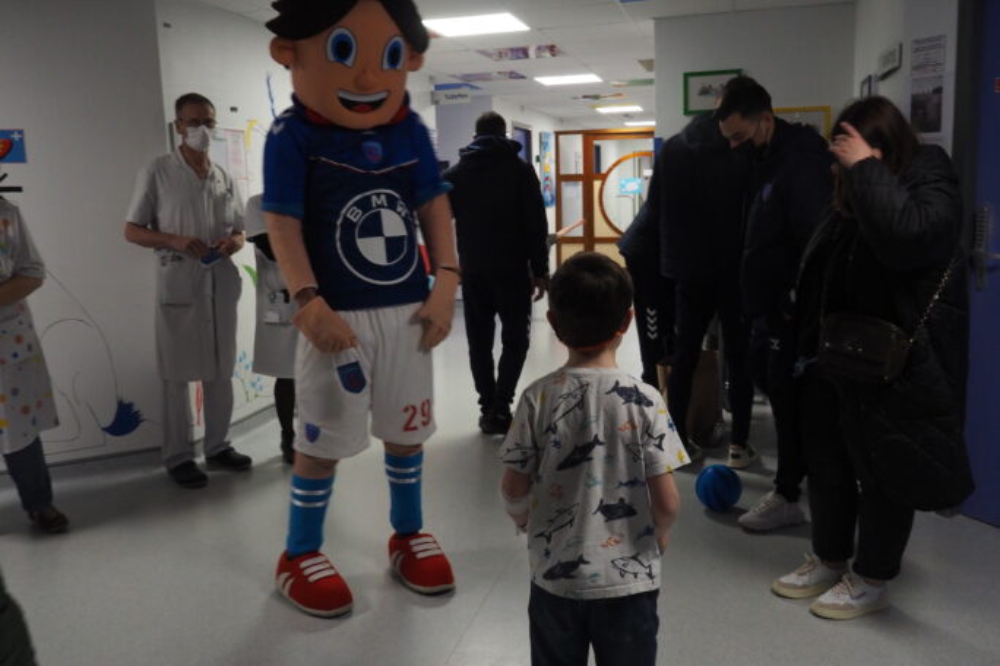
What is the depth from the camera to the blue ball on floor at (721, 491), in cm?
289.3
